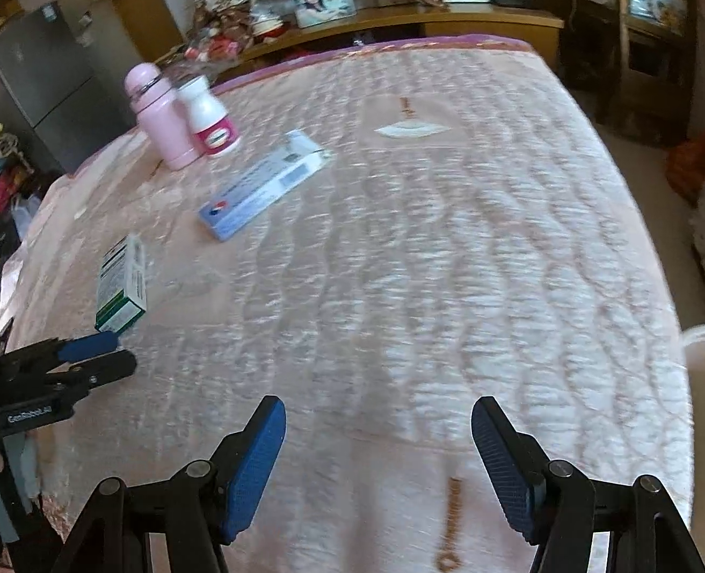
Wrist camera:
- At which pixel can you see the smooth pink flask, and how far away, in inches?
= x=158, y=120, 13.0 inches
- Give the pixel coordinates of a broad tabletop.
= x=424, y=237
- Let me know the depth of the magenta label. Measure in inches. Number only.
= 13.7
